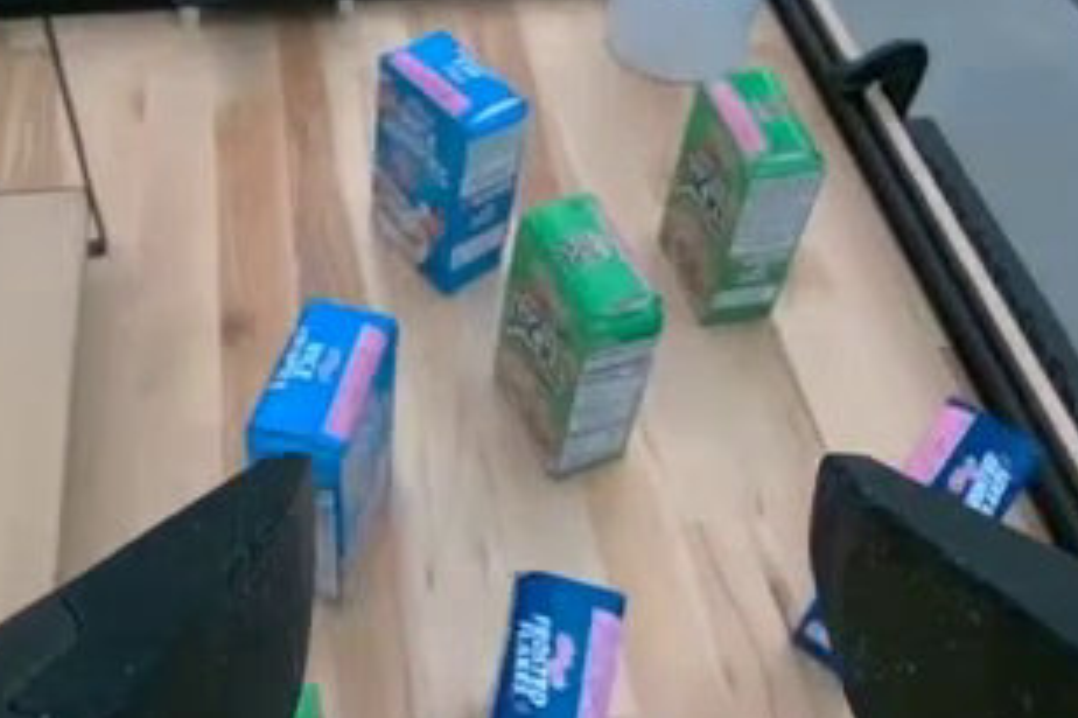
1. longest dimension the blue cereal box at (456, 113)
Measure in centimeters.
Approximately 13.8 cm.
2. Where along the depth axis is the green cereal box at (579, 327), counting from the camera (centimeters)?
Approximately 49.3 cm.
